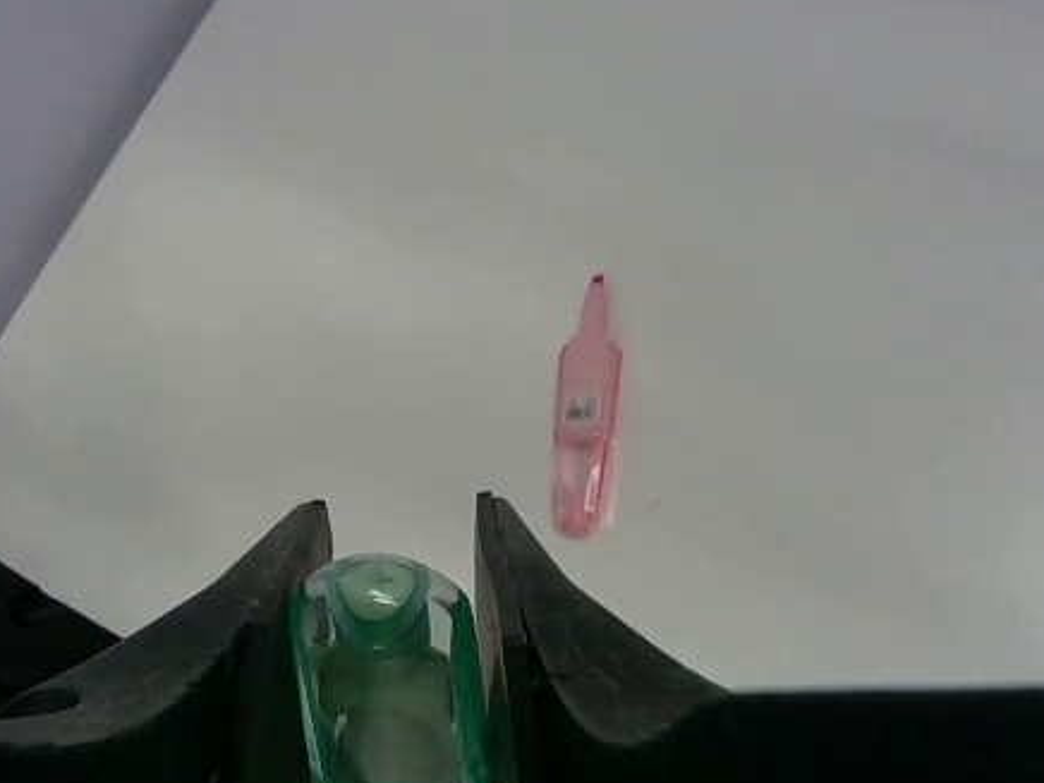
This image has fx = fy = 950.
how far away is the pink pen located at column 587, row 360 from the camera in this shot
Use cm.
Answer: About 41 centimeters.
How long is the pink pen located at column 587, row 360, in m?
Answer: It's 0.12 meters long.
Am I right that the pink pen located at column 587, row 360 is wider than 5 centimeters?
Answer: nope
